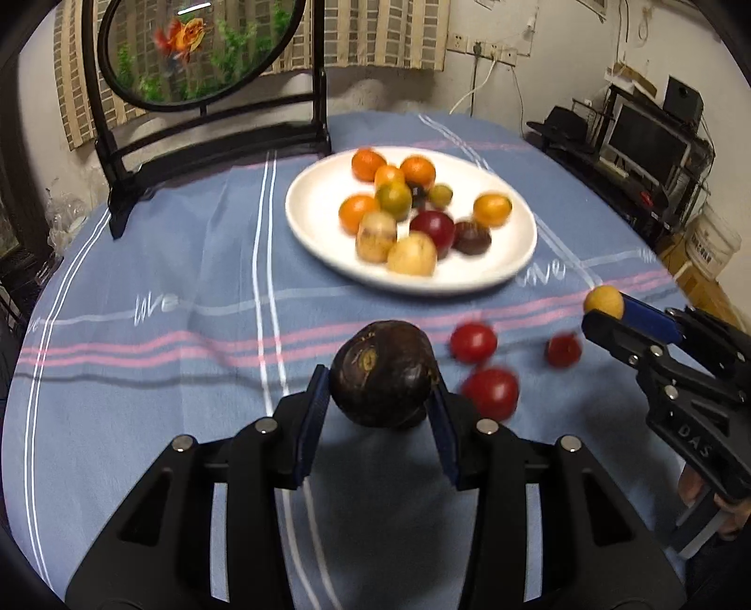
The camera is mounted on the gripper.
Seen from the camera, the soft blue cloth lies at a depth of 0.19 metres.
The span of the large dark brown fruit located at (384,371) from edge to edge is 0.04 metres.
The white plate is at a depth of 0.30 metres.
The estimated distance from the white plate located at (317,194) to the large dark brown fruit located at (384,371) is 0.25 metres.
